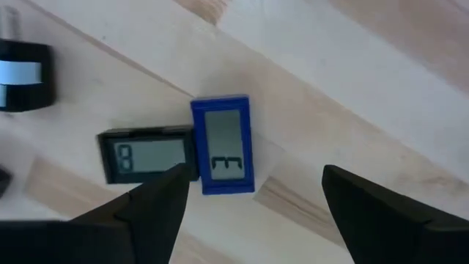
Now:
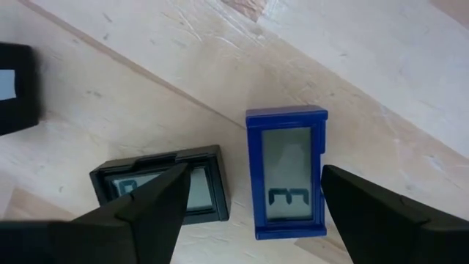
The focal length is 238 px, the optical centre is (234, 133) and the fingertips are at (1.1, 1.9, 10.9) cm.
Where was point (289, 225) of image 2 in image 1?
[228, 184]
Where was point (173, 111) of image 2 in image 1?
[155, 93]
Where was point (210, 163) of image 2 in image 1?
[187, 137]
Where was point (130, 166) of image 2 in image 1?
[127, 133]
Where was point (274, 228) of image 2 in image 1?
[217, 186]
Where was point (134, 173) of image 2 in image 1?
[130, 139]
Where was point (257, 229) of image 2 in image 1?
[204, 187]
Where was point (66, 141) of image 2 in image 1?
[75, 117]
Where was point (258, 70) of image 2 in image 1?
[218, 62]
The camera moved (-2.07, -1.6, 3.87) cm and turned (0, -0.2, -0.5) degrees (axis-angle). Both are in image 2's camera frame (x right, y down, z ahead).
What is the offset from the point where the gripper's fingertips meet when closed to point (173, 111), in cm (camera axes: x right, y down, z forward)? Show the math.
Same point in image 1: (155, 93)
Lens distortion: small
With the camera's turn undone = (155, 93) rotated by (0, 0.2, 0.5) degrees = (156, 92)
Parallax in y = 92 - 111 = -19 px
Pixels from centre = 92 - 133 = -41 px
Depth = (focal length * move down - pixels from centre * move ahead) / parallax = (238 * (-1.6) - (-41) * 3.87) / (-19) = (-380.8 - (-158.67)) / (-19) = -222.13 / (-19) = 11.7 cm
Right of the camera = (x - centre x) * depth / focal length = (173 - 234) * 11.7 / 238 = -3.0 cm
Down from the camera = (y - centre y) * depth / focal length = (111 - 133) * 11.7 / 238 = -1.1 cm
Offset = (right, down, depth) - fingertips = (-3.0, -1.1, 11.7) - (1.1, 1.9, 10.9) = (-4.1, -3.0, 0.8) cm
Between the fingers? no
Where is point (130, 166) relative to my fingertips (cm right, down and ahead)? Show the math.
Same point in image 1: (127, 133)
Lens distortion: small
With the camera's turn undone = (127, 133) rotated by (0, 0.2, 0.5) degrees = (128, 132)
Parallax in y = 132 - 166 = -34 px
Pixels from centre = 132 - 133 = -1 px
Depth = (focal length * move down - pixels from centre * move ahead) / parallax = (238 * (-1.6) - (-1) * 3.87) / (-34) = (-380.8 - (-3.87)) / (-34) = -376.93 / (-34) = 11.1 cm
Right of the camera = (x - centre x) * depth / focal length = (130 - 234) * 11.1 / 238 = -4.9 cm
Down from the camera = (y - centre y) * depth / focal length = (166 - 133) * 11.1 / 238 = 1.5 cm
Offset = (right, down, depth) - fingertips = (-4.9, 1.5, 11.1) - (1.1, 1.9, 10.9) = (-6.0, -0.4, 0.2) cm
Between the fingers? no
